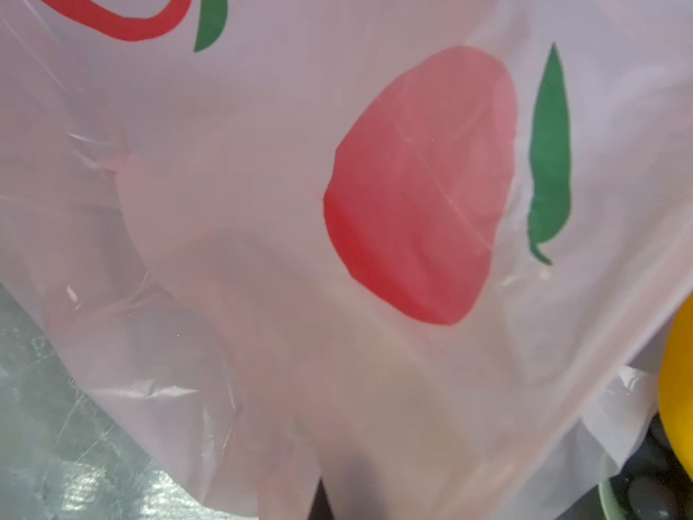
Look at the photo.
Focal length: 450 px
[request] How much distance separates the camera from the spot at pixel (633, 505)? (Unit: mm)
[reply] 202 millimetres.
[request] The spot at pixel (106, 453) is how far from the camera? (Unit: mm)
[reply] 201 millimetres.
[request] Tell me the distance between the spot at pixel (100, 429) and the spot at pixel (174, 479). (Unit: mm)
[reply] 38 millimetres.
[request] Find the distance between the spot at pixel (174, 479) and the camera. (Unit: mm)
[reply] 207 millimetres.
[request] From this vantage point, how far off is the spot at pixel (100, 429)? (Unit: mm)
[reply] 200 millimetres.
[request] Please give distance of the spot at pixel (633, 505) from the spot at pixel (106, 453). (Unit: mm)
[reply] 230 millimetres.
